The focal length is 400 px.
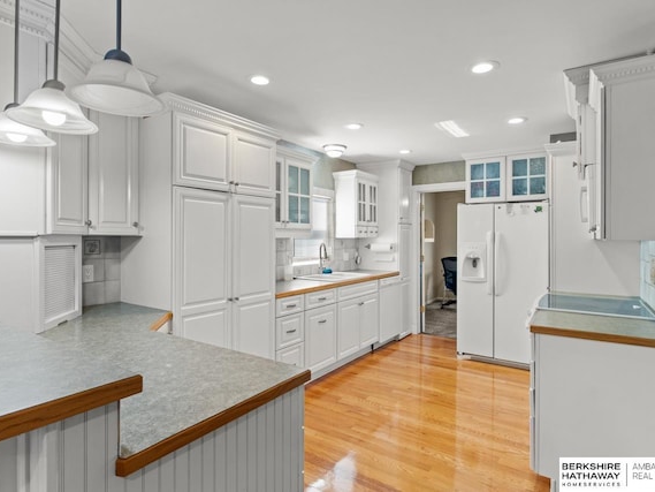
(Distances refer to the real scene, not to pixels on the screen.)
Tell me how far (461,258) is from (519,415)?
1.87 metres

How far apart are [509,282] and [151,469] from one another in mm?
4097

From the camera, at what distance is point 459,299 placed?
15.0 ft

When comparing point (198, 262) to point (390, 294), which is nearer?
point (198, 262)

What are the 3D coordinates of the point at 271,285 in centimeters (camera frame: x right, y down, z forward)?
(-45, 31, 317)

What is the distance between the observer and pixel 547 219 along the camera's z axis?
13.3ft

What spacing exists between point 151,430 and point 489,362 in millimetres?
4189

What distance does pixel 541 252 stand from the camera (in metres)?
4.11

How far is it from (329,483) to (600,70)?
2.62 metres

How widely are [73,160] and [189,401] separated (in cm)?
156

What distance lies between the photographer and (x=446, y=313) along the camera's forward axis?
701 cm

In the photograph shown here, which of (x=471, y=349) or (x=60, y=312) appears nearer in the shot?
(x=60, y=312)

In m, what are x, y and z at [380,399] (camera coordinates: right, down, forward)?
(0.45, 1.29, 3.34)

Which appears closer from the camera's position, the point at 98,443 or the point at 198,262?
the point at 98,443

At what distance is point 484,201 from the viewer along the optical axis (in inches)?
185

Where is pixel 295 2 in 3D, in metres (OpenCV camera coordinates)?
(-0.14, -1.07, 1.74)

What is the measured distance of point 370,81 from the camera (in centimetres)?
259

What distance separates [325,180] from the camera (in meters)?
4.83

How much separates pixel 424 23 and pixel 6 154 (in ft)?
6.51

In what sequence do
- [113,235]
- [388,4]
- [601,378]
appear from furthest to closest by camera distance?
[113,235] > [601,378] > [388,4]

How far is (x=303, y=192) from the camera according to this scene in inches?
158

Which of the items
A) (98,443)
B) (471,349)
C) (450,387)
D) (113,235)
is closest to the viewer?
(98,443)

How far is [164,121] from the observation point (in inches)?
97.3
